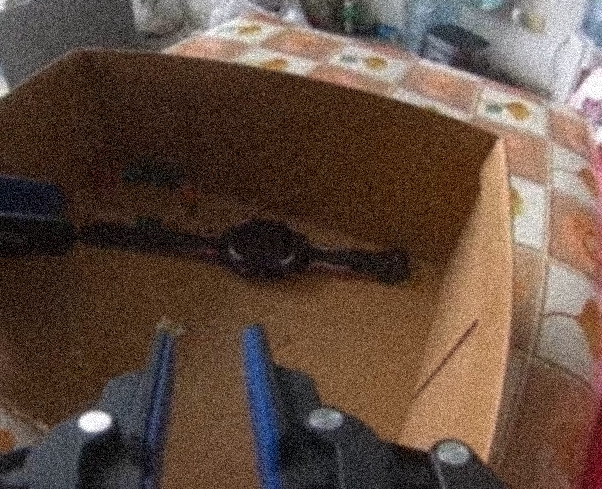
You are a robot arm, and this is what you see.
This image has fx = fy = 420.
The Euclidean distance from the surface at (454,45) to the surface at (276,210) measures 145.5 cm.
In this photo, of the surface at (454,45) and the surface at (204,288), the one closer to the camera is the surface at (204,288).
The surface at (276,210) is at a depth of 31.6 cm.
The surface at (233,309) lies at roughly 25.9 cm from the camera.
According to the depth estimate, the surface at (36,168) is 26.5 cm from the camera.
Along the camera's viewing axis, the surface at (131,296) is 25.7 cm out.
